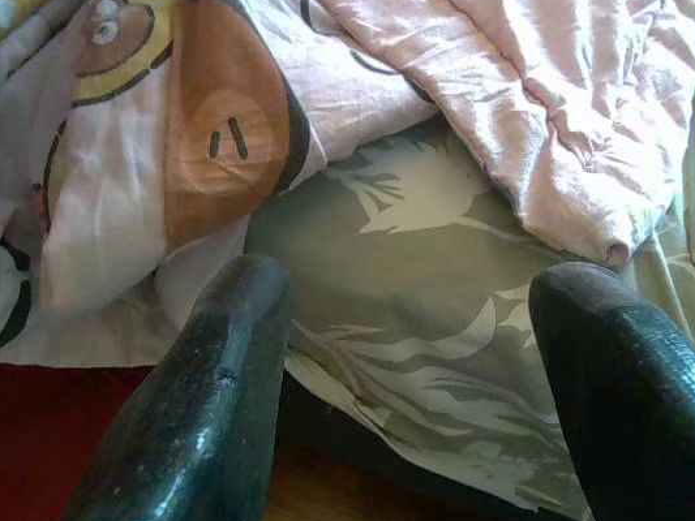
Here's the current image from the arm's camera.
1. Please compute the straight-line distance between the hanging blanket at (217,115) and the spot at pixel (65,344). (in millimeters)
177
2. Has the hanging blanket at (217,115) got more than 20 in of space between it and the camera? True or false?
false
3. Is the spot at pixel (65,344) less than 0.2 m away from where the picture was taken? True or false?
false
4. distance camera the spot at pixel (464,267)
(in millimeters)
277
